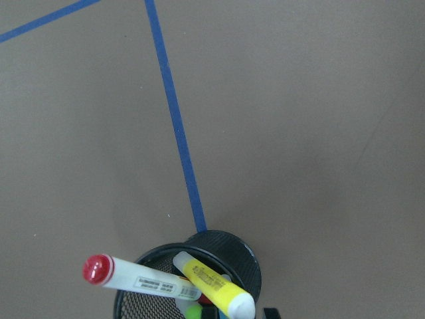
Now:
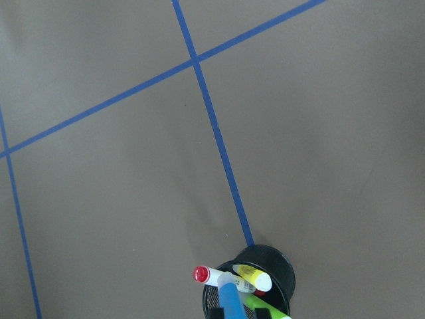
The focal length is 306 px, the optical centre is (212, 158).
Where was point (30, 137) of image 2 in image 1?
out of view
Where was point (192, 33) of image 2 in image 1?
out of view
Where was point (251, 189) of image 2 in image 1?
[207, 154]
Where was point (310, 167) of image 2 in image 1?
[289, 126]
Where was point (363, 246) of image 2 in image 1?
[356, 235]
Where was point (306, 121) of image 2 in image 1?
[288, 64]
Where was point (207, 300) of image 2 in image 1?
[125, 308]
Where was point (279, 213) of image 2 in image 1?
[244, 187]
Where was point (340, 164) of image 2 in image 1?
[331, 122]
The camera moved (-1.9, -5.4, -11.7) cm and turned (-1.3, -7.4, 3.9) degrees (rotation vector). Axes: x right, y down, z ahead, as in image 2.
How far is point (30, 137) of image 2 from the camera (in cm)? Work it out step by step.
In image 1: out of view, so can't triangulate
Depth by eye ≈ 55.3 cm
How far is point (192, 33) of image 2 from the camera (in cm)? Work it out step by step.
In image 1: out of view, so can't triangulate
Depth by eye ≈ 45.2 cm
